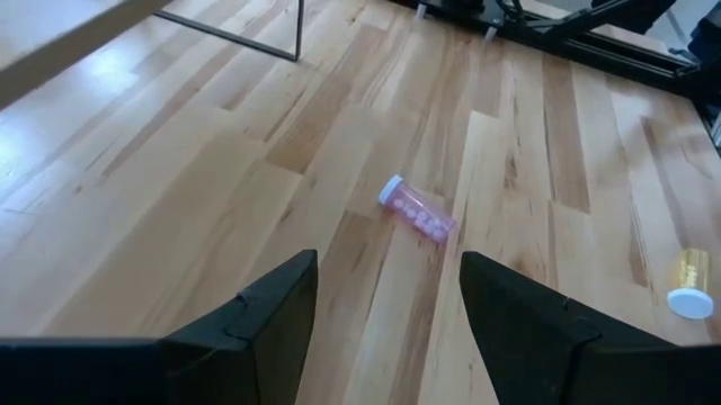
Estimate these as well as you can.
The breadth of the pink pill bottle near (x=399, y=197) is about 2cm.
From one end to the other, the pink pill bottle near (x=399, y=197) is roughly 6cm.
From the lens, the pink pill bottle near (x=399, y=197) is about 30cm away.
The photo places the white cap near (x=690, y=302) at a depth of 29cm.
